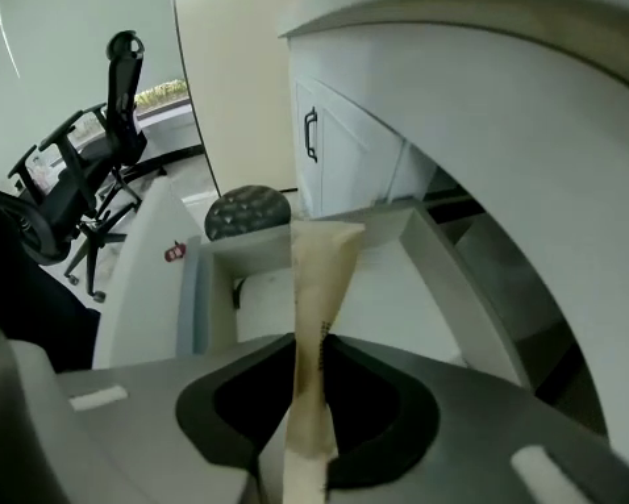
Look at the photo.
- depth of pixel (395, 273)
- about 21.9 centimetres
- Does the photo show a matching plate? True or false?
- false
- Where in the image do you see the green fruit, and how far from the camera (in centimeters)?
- not found
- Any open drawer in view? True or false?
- true
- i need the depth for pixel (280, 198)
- about 78.8 centimetres
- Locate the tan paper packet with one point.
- (323, 288)
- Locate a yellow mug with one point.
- yellow mug not found
